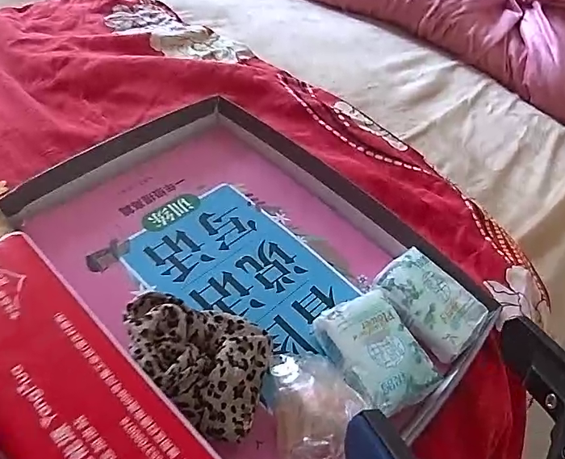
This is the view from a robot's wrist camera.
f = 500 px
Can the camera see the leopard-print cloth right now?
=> Yep
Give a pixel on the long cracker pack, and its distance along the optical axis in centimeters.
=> I can't see the long cracker pack here.
